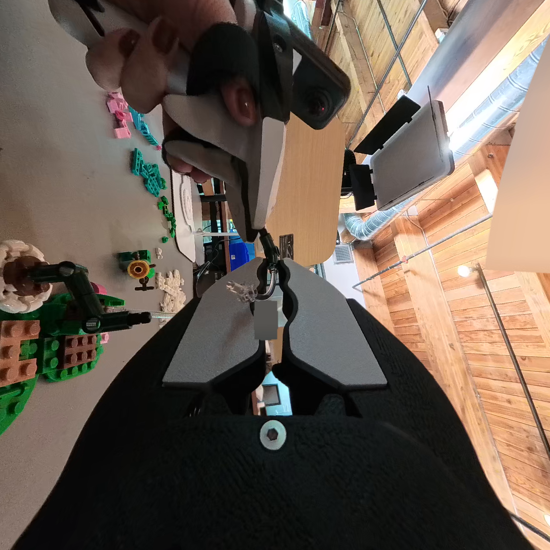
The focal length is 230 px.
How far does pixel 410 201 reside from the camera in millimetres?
2470

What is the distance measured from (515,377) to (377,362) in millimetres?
3418

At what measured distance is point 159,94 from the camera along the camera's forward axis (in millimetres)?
126

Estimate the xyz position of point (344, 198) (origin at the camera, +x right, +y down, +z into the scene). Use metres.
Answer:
(0.892, -0.988, 2.964)

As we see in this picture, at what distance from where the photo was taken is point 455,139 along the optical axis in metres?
1.86

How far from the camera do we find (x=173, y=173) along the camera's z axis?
16.26 inches

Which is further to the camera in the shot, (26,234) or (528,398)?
(528,398)

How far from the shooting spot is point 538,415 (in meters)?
2.16

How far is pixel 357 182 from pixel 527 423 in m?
3.13

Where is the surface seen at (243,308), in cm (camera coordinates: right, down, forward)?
(-1.2, 1.3, 9.1)

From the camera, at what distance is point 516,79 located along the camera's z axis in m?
1.45

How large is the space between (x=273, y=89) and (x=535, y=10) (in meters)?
2.68

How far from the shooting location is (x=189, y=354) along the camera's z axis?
0.07m

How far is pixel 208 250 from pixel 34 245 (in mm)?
2458

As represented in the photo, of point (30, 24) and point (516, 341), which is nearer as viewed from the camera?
point (30, 24)

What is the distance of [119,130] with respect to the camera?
8.54 inches

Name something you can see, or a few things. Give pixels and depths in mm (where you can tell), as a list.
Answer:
- curved clear tube (270, 288)
- white flower (17, 273): 87 mm

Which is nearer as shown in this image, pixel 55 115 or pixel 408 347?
pixel 55 115
